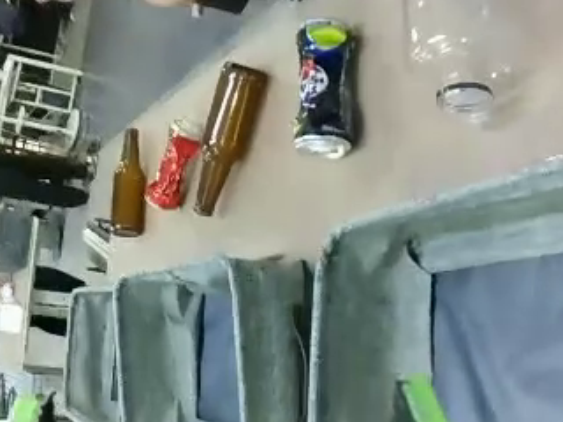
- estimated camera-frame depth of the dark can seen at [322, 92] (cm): 58.1
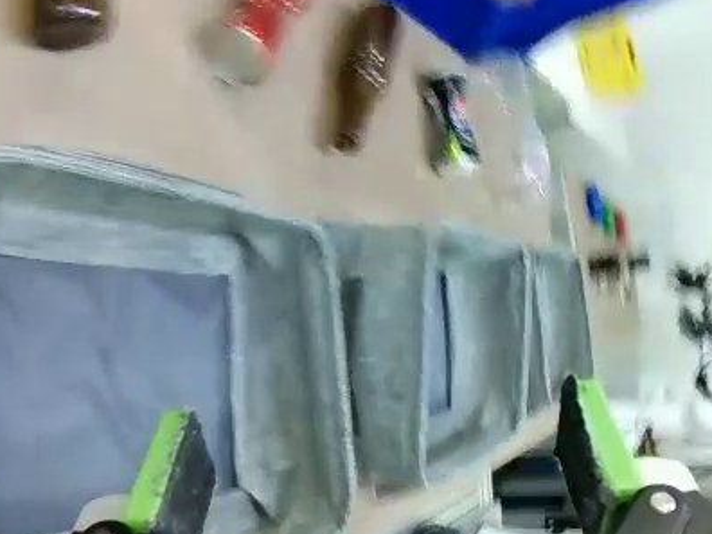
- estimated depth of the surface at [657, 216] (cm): 297.3
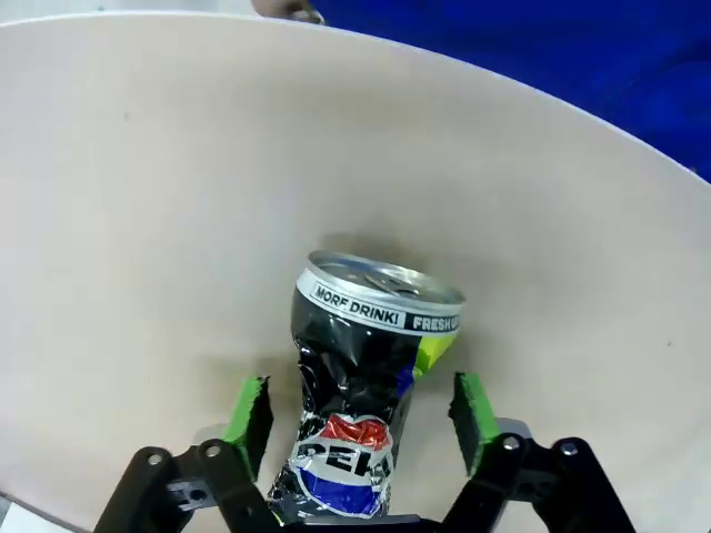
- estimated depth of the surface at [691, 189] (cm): 16.3
